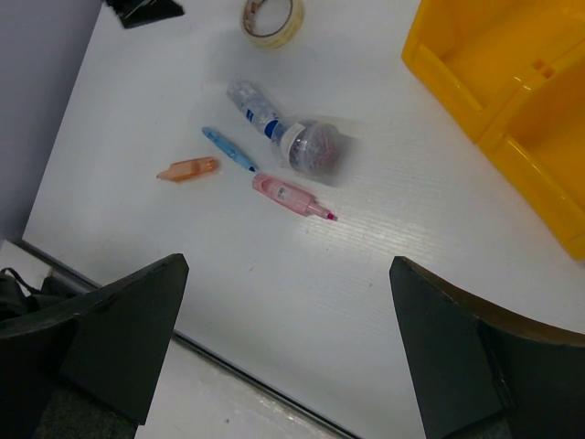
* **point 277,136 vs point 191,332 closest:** point 277,136
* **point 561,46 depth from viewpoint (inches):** 10
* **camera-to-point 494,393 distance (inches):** 3
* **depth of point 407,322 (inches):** 5
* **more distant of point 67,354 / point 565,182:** point 565,182
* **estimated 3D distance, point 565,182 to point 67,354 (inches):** 14
